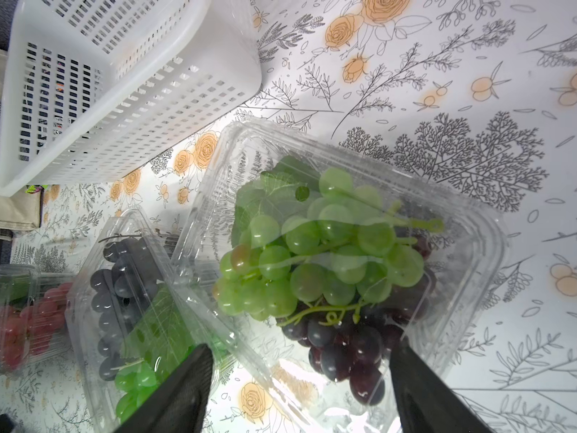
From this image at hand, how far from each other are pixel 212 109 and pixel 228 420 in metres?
0.272

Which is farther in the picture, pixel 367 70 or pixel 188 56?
pixel 367 70

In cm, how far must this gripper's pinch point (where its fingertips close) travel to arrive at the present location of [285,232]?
6.0

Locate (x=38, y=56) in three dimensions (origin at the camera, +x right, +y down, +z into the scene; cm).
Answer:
(-33.7, -20.2, 34.3)

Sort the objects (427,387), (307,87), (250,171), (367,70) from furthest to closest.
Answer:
1. (250,171)
2. (307,87)
3. (367,70)
4. (427,387)

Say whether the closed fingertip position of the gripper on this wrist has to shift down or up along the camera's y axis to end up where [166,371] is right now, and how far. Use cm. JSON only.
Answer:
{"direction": "down", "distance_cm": 5.7}

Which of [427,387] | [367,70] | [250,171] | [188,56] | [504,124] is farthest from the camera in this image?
[250,171]

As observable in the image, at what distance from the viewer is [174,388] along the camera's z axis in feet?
0.236

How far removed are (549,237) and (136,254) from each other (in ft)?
0.984

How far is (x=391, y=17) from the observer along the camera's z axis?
189mm

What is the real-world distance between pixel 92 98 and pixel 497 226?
20.26 inches

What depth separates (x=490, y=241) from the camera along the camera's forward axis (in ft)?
0.464

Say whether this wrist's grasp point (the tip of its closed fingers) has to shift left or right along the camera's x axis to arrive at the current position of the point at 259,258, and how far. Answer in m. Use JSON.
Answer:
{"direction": "left", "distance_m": 0.021}

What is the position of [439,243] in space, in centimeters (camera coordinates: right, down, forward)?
(9.9, 1.7, 15.5)

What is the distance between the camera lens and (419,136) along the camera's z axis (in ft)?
0.553

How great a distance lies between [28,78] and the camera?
0.331 metres

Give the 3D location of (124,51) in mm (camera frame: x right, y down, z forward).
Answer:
(-253, -238, 388)

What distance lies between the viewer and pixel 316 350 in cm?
13.9

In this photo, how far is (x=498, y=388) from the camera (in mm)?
132

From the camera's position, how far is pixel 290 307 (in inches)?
5.17

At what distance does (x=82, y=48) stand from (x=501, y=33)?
0.512 m

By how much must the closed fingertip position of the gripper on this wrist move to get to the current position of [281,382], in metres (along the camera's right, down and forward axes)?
(-0.009, 0.076, 0.103)

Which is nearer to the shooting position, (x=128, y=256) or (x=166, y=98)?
(x=166, y=98)

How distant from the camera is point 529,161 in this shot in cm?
13.7

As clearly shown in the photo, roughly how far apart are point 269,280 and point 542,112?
183mm

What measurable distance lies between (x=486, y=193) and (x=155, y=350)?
0.256 metres

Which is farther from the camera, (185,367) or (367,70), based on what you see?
(367,70)
